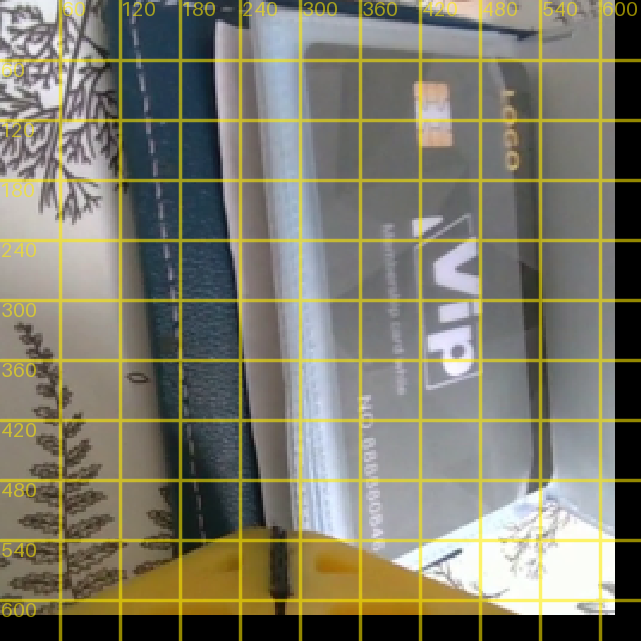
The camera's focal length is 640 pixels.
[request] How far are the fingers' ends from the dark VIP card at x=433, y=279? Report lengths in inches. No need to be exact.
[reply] 2
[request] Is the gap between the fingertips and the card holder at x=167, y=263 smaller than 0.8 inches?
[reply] No.
